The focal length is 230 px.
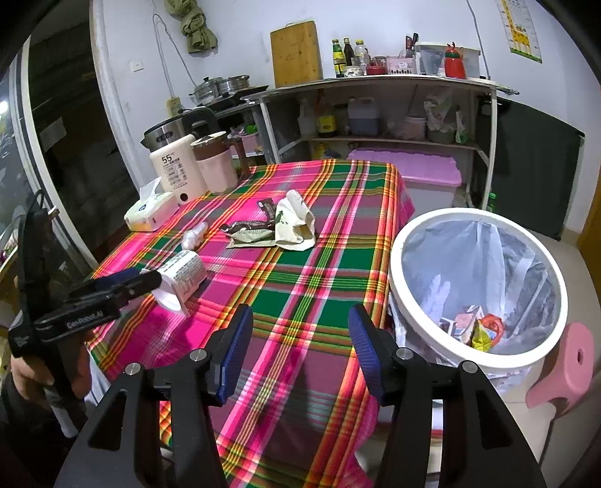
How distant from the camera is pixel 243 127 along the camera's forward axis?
1.073 m

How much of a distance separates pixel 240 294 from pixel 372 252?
0.520ft

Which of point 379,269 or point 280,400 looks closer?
point 280,400

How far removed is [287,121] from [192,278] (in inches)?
45.81

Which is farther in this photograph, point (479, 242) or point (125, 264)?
point (125, 264)

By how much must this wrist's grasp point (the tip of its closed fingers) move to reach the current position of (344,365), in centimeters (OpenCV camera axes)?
(3.6, 5.4, 3.9)

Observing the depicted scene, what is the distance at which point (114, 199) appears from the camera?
2.083 metres

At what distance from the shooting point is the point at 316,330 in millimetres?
200

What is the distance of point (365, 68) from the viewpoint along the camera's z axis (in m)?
0.809

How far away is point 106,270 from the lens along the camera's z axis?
1.222 feet

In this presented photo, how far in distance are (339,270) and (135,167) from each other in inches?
58.12

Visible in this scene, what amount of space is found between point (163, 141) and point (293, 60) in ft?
3.524

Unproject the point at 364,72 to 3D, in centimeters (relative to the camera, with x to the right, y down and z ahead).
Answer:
(31.2, -85.5, 82.0)

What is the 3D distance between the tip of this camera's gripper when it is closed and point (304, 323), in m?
0.085

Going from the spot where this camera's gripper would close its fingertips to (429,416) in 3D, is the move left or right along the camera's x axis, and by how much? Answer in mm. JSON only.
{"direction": "right", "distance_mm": 36}

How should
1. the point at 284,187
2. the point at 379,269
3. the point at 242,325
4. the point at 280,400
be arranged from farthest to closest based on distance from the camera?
the point at 284,187 > the point at 379,269 > the point at 280,400 > the point at 242,325

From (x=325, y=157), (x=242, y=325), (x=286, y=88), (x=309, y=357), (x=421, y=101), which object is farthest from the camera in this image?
(x=325, y=157)

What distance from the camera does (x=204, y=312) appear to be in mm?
242

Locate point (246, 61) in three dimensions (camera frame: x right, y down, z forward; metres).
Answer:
(-0.353, -1.300, 1.138)

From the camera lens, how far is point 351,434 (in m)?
0.126

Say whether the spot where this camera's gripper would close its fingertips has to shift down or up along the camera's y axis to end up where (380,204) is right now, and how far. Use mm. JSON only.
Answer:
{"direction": "up", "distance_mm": 110}

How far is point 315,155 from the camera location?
133.9cm

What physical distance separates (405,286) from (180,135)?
561 mm

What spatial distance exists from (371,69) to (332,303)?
1.083 m

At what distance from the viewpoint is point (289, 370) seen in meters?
0.174

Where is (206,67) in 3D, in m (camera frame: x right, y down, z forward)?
(-0.704, -1.420, 1.241)

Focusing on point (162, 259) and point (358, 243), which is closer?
point (358, 243)
